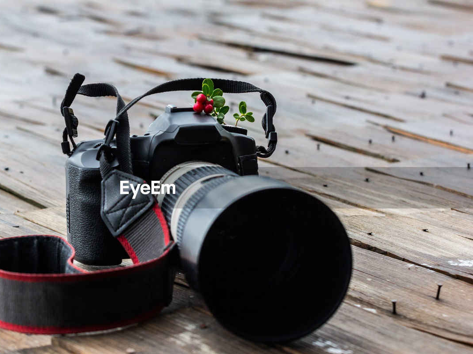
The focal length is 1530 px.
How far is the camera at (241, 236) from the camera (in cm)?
93.3
